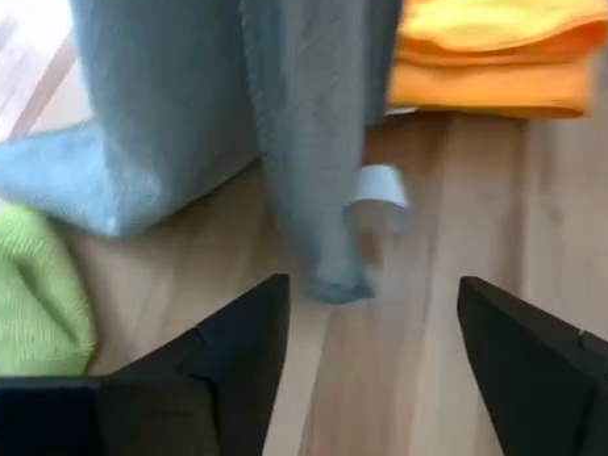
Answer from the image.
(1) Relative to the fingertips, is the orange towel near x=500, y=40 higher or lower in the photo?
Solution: Higher
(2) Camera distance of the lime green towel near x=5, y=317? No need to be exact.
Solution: 16cm
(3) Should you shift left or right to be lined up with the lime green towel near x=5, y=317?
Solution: Left
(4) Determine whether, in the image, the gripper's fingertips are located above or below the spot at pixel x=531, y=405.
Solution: Above
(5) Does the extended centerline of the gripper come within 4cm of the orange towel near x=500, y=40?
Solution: No
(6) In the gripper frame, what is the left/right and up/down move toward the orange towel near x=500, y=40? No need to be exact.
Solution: Right 7cm / up 7cm
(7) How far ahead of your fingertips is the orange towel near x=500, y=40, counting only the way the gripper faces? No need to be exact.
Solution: 13cm
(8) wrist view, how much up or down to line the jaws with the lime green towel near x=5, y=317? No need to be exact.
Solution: Down 3cm
